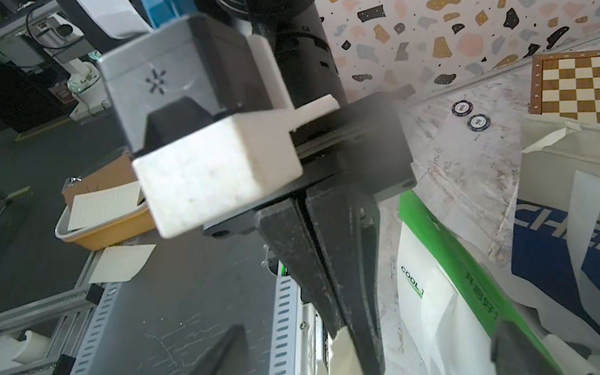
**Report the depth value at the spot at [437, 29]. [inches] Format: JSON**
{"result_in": 26.9}

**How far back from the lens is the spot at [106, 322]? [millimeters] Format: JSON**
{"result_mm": 771}

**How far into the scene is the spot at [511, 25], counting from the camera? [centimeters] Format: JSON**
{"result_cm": 65.8}

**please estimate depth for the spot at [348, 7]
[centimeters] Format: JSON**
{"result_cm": 66.9}

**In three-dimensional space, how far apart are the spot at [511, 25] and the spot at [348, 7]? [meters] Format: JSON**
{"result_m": 0.341}

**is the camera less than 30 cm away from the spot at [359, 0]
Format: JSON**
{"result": false}

